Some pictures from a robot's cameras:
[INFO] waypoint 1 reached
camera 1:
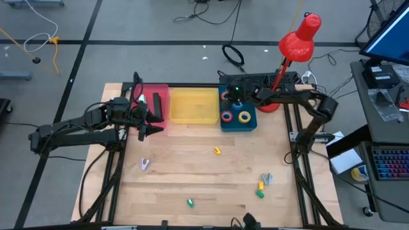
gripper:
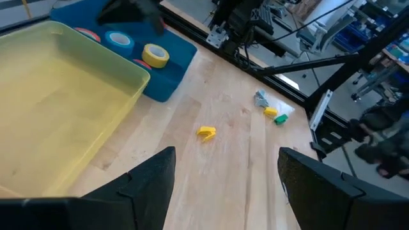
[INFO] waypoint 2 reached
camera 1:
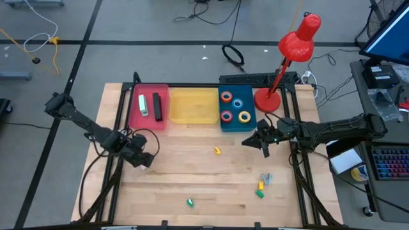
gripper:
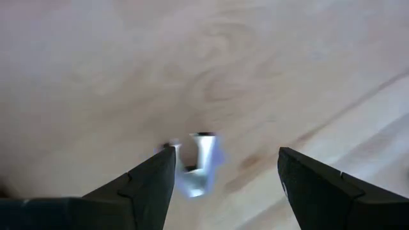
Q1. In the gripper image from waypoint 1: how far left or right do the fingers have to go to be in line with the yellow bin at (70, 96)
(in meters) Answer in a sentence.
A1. The left/right gap between the gripper fingers and the yellow bin at (70, 96) measures 0.237m left.

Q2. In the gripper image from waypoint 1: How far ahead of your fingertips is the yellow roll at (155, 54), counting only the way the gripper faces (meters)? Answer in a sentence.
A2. The remaining forward travel before the fingers are even with the yellow roll at (155, 54) is 0.413m.

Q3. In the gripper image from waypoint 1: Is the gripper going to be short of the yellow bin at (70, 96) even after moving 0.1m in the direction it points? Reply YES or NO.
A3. YES

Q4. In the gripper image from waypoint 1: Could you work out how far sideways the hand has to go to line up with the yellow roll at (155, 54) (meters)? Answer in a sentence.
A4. The lateral offset of the yellow roll at (155, 54) from the gripper fingertips is 0.131m left.

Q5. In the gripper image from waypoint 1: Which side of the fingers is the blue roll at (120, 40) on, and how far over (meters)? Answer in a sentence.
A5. In the left-right direction, the blue roll at (120, 40) is displaced from the claw by 0.205m left.

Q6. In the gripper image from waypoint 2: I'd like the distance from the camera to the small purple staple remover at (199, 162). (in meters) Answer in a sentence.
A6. The range from the camera to the small purple staple remover at (199, 162) is 0.158m.

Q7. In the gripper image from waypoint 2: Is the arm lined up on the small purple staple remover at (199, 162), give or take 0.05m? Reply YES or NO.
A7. YES

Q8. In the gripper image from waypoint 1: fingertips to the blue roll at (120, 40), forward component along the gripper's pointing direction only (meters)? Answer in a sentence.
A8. Along where the gripper points, the separation between its tips and the blue roll at (120, 40) is 0.393m.

